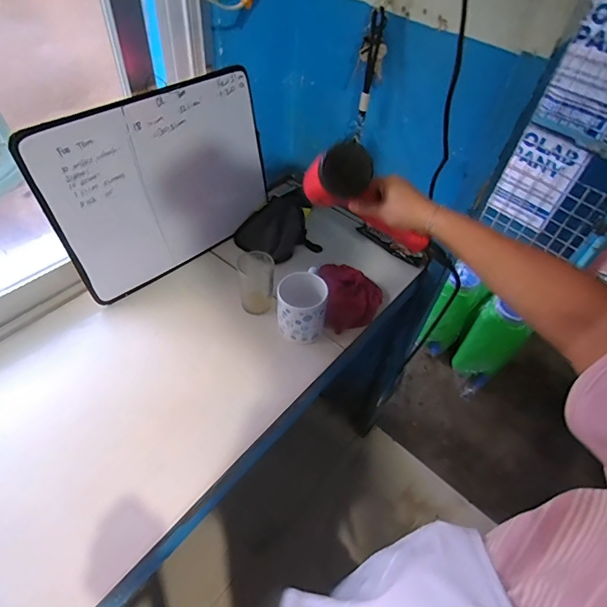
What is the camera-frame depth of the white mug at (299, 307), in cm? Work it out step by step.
Edges: (303, 271), (303, 344)
Real span across the line of sight ≈ 12.3 cm
Span in the image = 344 − 271 = 73 px
Focal length ≈ 400 px
Distance from the camera = focal length × real span ÷ span in the image = 400 × 12.3 ÷ 73 = 67.4 cm
